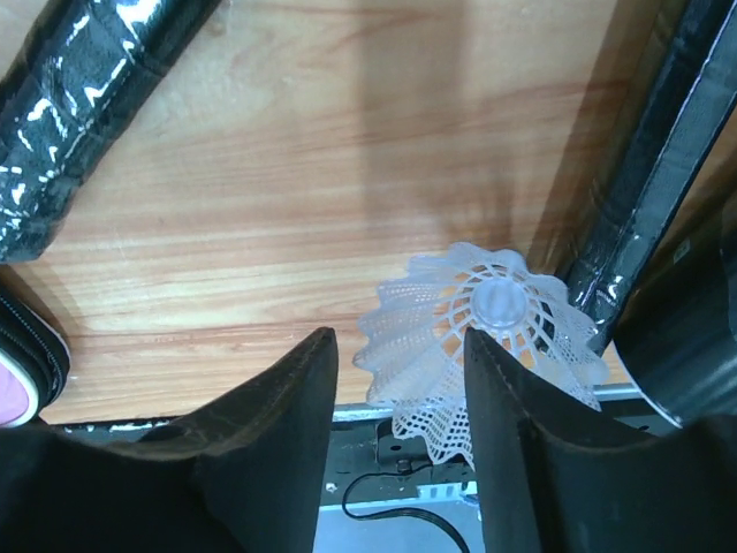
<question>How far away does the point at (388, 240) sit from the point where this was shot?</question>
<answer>7.1 inches</answer>
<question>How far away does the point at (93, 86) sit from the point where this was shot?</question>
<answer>4.4 inches</answer>
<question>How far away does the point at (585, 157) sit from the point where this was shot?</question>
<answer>6.1 inches</answer>
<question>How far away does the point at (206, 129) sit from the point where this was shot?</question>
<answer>5.8 inches</answer>
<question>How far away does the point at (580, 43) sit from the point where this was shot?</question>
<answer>5.1 inches</answer>
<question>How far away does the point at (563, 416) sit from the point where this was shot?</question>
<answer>3.0 inches</answer>
